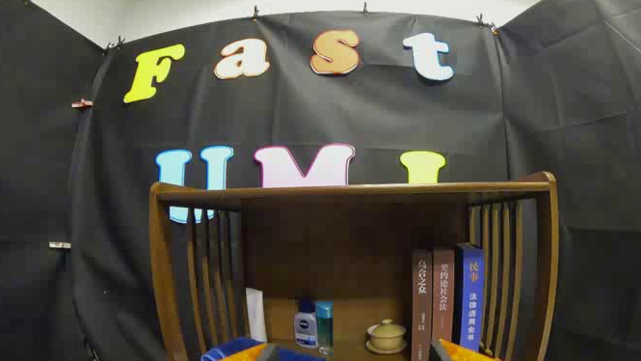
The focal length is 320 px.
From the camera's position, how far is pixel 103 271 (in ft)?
3.36

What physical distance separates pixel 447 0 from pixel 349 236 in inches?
52.14

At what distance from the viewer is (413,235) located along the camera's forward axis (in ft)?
2.26

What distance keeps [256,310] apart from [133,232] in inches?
29.25

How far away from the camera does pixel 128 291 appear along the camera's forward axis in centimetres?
103.0

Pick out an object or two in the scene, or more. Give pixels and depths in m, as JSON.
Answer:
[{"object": "small lidded cup", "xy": [386, 336], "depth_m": 0.556}, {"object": "white bottle", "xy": [305, 323], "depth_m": 0.627}]

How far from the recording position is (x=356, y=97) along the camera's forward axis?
1.04 metres

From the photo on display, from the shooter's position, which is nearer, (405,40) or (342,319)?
(342,319)

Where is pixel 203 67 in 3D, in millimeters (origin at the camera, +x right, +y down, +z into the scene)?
(-477, -532, 1142)

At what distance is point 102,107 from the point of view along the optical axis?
1.17 m

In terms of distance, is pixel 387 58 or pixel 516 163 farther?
pixel 387 58

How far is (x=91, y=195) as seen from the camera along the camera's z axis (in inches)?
42.66

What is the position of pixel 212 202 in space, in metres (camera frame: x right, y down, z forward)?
(-0.165, 0.034, 0.461)

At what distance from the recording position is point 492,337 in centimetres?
47.1

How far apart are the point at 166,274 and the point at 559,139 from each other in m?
1.14

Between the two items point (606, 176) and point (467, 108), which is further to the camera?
point (467, 108)

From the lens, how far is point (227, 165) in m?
1.05

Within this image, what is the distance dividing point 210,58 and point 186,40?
219mm
